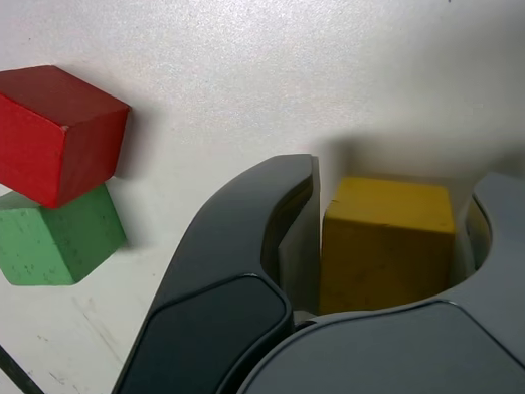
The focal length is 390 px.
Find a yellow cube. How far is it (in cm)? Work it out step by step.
Pixel: (388, 243)
Edges: (323, 245), (454, 245)
Size in the image = 454 − 323 = 131 px
Real size ≈ 3.8 cm
Distance = focal length × real size / size in the image = 390 × 3.8 / 131 = 11.3 cm
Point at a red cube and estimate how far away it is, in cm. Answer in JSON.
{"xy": [52, 134], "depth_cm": 14.8}
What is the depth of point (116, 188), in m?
0.199
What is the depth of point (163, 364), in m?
0.063
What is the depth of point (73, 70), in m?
0.175
